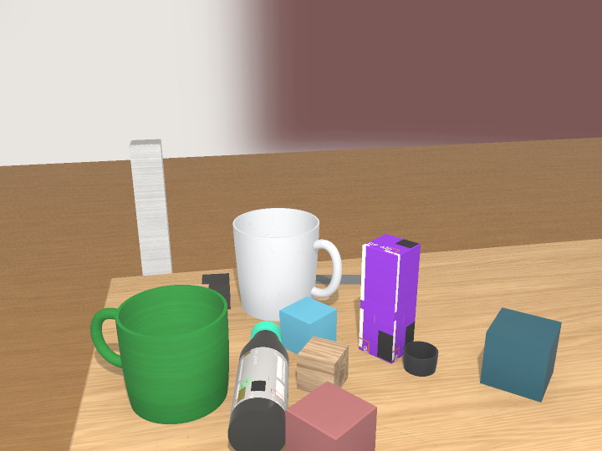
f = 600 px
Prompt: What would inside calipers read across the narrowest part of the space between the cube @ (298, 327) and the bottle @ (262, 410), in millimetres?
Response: 10 mm

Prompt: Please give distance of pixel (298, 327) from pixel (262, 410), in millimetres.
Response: 145 mm

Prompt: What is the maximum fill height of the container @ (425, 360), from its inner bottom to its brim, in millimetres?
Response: 15 mm

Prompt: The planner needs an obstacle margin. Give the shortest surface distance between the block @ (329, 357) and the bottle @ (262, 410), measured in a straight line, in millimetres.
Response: 7 mm

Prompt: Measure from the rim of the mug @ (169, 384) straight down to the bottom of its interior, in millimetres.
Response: 76 mm

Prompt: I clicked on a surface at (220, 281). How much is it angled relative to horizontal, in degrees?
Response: 1 deg

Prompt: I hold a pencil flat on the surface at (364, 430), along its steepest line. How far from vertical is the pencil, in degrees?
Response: 0 deg

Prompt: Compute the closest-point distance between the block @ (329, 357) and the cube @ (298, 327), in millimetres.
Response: 13 mm

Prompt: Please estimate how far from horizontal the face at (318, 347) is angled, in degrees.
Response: 0 deg

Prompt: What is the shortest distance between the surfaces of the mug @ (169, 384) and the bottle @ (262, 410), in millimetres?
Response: 8 mm

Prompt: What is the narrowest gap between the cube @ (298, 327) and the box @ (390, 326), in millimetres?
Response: 24 mm

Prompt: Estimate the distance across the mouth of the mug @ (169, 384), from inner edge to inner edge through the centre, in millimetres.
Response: 87 mm

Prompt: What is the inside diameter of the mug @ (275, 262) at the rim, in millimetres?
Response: 91 mm

